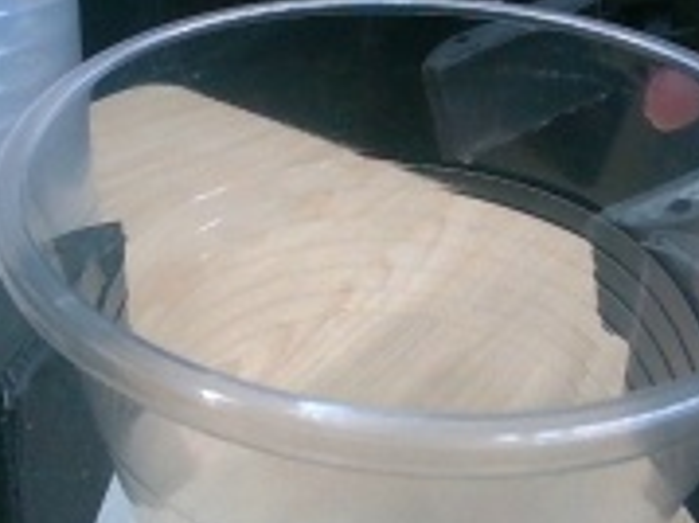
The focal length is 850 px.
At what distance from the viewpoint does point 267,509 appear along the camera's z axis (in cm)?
6.5

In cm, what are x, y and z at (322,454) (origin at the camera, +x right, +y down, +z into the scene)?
(-0.2, 1.3, 5.7)

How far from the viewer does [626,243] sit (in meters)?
0.105

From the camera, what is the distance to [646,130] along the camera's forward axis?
0.100 metres

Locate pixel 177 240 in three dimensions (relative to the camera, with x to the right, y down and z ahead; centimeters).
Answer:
(-2.3, -0.3, 11.1)

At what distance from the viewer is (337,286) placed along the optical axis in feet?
0.453

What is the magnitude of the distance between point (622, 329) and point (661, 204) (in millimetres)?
18

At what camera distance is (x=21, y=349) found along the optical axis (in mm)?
74

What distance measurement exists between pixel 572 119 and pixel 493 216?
2.2 cm

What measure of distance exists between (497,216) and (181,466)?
73 millimetres

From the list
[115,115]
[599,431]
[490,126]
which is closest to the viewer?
[599,431]

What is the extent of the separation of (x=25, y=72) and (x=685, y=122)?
87 millimetres

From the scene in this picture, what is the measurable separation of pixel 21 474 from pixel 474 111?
0.076 meters

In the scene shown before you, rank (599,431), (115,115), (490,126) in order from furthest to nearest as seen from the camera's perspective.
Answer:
(490,126), (115,115), (599,431)

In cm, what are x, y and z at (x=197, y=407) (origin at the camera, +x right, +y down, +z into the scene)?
(-1.1, 1.0, 5.8)

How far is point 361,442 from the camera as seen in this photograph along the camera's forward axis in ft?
0.185

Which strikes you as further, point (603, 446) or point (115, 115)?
point (115, 115)

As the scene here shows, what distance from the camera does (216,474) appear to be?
2.54 inches

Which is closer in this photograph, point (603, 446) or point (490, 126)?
point (603, 446)

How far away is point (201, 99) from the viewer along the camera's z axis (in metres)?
0.104

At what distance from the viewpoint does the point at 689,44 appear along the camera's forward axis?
0.185 meters

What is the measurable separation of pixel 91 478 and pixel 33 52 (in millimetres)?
65
